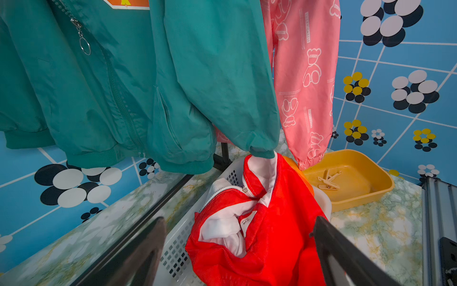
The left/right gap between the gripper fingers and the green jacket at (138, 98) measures 0.16 metres to the left.
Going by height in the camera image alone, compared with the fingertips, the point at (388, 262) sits lower.
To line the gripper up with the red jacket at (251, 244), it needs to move 0.03 metres to the right.
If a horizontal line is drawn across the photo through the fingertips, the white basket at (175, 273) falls below it.
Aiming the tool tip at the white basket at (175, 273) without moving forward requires 0.13 metres to the left and 0.32 metres down.
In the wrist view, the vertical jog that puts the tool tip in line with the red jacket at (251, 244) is 0.20 metres down.
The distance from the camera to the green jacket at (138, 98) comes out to 0.26 metres.
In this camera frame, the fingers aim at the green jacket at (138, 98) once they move up.
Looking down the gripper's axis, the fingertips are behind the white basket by 0.12 metres.
